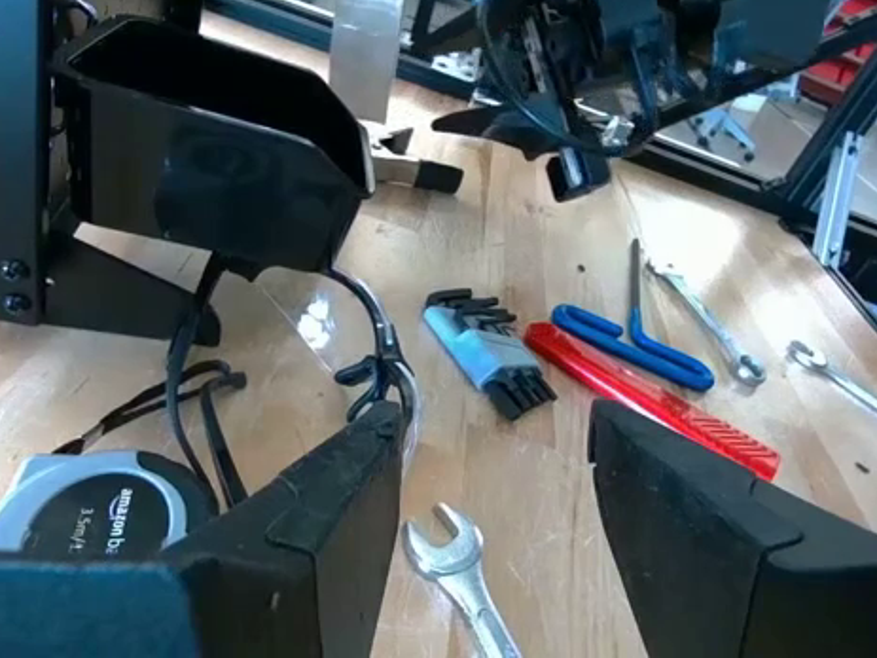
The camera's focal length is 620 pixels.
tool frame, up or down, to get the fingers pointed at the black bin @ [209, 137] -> up
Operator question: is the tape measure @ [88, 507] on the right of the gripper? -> no
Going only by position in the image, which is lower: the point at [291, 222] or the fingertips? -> the fingertips
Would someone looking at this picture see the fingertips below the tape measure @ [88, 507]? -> no
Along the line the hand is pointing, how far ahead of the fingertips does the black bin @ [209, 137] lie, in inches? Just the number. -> 4.5
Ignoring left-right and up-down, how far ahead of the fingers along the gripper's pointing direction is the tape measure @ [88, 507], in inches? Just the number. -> 1.5
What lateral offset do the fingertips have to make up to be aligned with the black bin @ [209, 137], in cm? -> left by 9.0
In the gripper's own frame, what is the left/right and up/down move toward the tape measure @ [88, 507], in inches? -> left by 4.2 / down by 1.8
